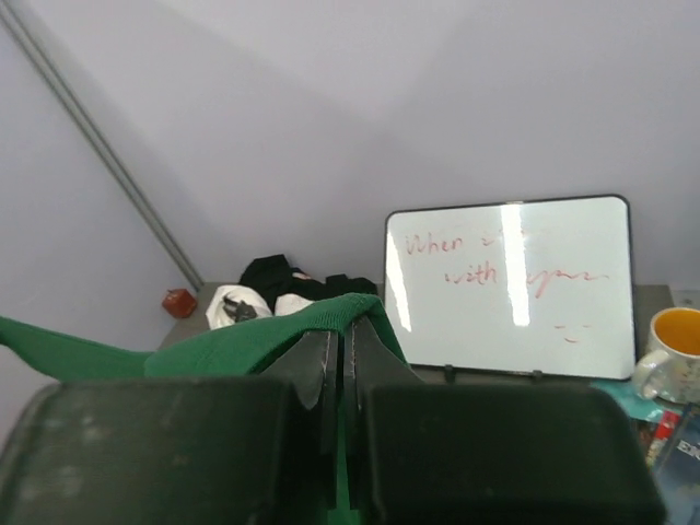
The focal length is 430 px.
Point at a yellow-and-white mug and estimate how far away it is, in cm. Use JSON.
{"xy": [667, 372], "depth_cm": 58.9}
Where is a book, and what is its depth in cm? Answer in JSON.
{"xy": [676, 465], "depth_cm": 53.3}
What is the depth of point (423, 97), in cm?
67.8
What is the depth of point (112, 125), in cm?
90.7
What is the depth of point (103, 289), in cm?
95.9
